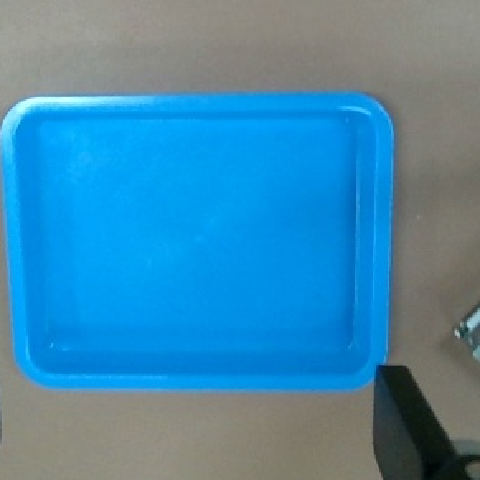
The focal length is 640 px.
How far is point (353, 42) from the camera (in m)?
0.56
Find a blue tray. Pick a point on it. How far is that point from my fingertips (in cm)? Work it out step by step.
Where the fingertips would meet: at (186, 400), depth ≈ 16.4 cm
Blue tray: at (200, 238), depth ≈ 58.2 cm
Forward = object depth - fingertip depth = 58.2 - 16.4 = 41.8 cm
Right of the fingertips ≈ -1.3 cm
Down from the fingertips ≈ 1.0 cm
Total distance = √(forward² + right² + down²) = √(41.8² + (-1.3)² + 1.0²) = 41.8 cm
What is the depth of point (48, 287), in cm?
58.9
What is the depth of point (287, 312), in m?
0.59
